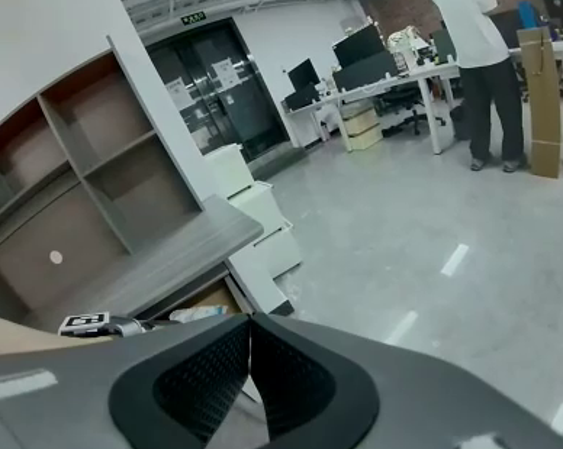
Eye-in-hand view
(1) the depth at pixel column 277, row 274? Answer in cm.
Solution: 127cm
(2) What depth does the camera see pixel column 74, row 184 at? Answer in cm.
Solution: 52cm
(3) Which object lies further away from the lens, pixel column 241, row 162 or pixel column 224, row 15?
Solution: pixel column 224, row 15
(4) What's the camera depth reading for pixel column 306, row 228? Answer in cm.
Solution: 165cm
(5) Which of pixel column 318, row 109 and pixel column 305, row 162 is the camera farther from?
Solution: pixel column 318, row 109
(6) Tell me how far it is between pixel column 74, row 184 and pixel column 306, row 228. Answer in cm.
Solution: 142cm
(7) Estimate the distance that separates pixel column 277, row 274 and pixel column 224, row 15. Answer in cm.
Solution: 388cm
